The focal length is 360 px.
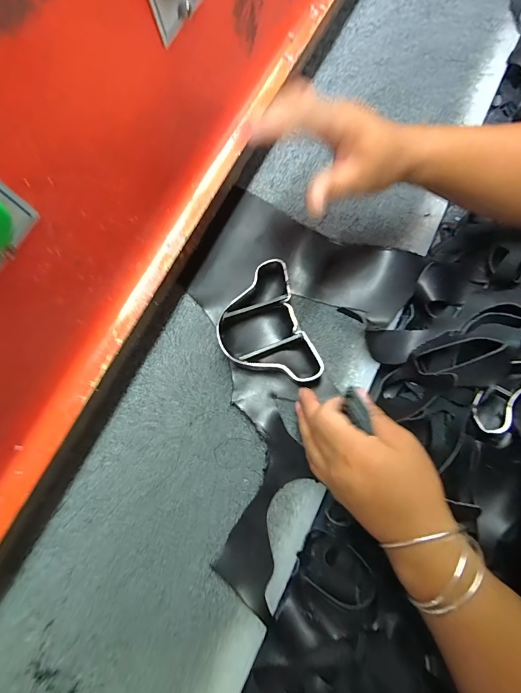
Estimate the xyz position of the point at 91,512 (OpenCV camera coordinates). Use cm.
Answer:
(-16.4, 16.1, 36.6)

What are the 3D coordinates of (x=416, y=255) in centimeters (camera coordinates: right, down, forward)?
(17.5, -10.4, 39.4)

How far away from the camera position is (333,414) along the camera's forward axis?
0.966ft

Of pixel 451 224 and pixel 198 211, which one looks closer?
pixel 198 211

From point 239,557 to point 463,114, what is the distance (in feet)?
1.885

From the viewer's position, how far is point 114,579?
346 millimetres

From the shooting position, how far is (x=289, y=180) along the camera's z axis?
1.438 ft

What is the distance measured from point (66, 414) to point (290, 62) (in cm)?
44.6

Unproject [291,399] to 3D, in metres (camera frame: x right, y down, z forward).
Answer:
(0.033, 0.055, 0.380)

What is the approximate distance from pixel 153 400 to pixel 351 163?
29.8 centimetres

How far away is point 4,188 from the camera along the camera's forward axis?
0.201 m

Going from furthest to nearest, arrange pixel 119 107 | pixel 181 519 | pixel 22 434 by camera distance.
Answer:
pixel 181 519 → pixel 22 434 → pixel 119 107

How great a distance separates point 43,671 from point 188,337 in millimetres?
321

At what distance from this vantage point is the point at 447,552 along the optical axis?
10.08 inches

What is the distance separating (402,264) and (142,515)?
372 mm

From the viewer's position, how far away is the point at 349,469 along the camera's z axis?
278 millimetres

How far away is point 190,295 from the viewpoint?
0.413 meters

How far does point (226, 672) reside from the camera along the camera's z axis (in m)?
0.330

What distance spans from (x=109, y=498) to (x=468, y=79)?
2.183ft

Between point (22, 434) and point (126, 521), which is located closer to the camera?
point (22, 434)

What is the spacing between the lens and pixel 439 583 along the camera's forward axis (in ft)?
0.820

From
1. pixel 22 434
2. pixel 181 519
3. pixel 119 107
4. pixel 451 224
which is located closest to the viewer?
pixel 119 107
